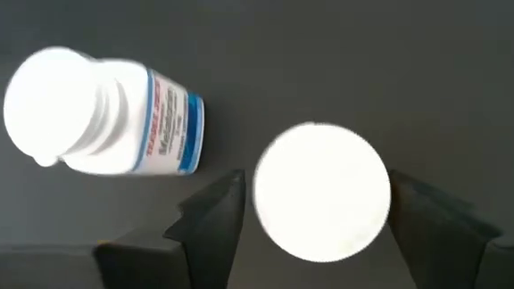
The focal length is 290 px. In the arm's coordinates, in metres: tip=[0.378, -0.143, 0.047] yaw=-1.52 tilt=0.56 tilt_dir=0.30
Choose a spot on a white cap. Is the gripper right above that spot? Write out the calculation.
White cap: pixel (52, 94)
Where the gripper would land: (311, 182)
Gap right in the image ~ -0.089 m
Gap up in the image ~ 0.030 m
Image right, in the arm's axes = (cos(yaw), sin(yaw)) = (cos(-1.52), sin(-1.52)) = (0.051, -0.999)
Image up, in the arm's axes = (-sin(yaw), cos(yaw)) = (0.999, 0.051)
Move = gap right * image right + gap up * image up = -0.089 * (0.051, -0.999) + 0.030 * (0.999, 0.051) = (0.025, 0.090) m
Target = tip + move = (0.378, -0.143) + (0.025, 0.090) = (0.403, -0.053) m
Distance to move = sqrt(0.025**2 + 0.090**2) = 0.093 m
Lined up (within 0.02 m)? 0.093 >= 0.02, so no
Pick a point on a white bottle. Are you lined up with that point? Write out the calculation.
White bottle: pixel (99, 115)
Where the gripper would land: (311, 182)
Gap right in the image ~ -0.074 m
Gap up in the image ~ 0.023 m
Image right, in the arm's axes = (cos(yaw), sin(yaw)) = (cos(-1.52), sin(-1.52)) = (0.051, -0.999)
Image up, in the arm's axes = (-sin(yaw), cos(yaw)) = (0.999, 0.051)
Move = gap right * image right + gap up * image up = -0.074 * (0.051, -0.999) + 0.023 * (0.999, 0.051) = (0.019, 0.075) m
Target = tip + move = (0.378, -0.143) + (0.019, 0.075) = (0.397, -0.068) m
Distance to move = sqrt(0.019**2 + 0.075**2) = 0.077 m
Lined up (within 0.02 m)? 0.077 >= 0.02, so no
